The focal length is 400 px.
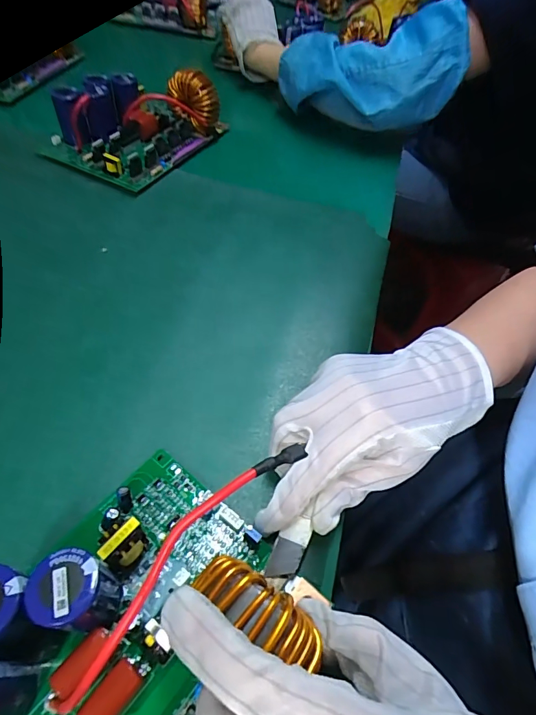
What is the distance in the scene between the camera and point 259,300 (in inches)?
14.05

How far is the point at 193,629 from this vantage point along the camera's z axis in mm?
154

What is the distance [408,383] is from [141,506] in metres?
0.176

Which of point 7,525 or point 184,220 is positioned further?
point 184,220

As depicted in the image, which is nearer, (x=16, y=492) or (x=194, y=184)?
(x=16, y=492)

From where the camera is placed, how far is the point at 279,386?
306mm

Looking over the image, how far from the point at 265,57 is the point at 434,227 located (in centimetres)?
45.1

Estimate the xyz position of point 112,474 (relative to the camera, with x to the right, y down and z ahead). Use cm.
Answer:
(-9.8, 7.4, 25.4)

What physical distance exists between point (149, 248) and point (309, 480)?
276mm

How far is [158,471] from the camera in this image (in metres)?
0.256

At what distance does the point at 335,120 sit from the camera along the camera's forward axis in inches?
21.21

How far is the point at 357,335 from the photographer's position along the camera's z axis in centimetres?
34.4

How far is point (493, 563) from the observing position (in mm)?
285

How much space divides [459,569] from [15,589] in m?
0.289

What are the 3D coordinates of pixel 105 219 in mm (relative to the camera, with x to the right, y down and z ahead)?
(-163, -137, 401)

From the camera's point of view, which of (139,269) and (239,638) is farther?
(139,269)

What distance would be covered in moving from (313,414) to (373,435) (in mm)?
36

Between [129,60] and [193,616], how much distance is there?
1.074 meters

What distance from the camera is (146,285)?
0.364 m

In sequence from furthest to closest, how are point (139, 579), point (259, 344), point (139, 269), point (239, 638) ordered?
point (139, 269)
point (259, 344)
point (139, 579)
point (239, 638)

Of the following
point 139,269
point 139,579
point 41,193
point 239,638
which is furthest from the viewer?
point 41,193

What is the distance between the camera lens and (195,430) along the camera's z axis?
0.922ft

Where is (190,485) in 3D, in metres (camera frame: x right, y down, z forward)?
(-0.049, 0.080, 0.252)
